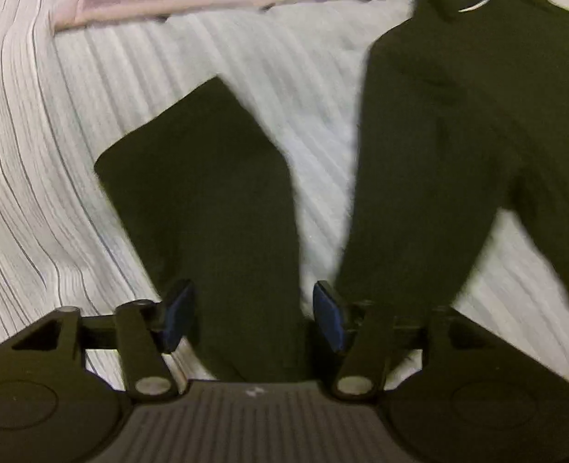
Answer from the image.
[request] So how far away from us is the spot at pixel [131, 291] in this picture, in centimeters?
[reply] It's roughly 20.9 centimeters from the lens.
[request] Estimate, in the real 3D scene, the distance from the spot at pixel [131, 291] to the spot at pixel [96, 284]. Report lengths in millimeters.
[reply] The distance is about 28 millimeters.
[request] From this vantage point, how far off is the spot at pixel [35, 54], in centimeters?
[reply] That's 20.6 centimeters.
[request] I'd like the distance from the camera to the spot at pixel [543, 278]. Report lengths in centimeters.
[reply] Somewhere near 19.6 centimeters.
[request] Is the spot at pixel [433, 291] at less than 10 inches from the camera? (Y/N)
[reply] Y
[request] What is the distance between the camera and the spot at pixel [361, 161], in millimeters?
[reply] Approximately 229 millimeters.
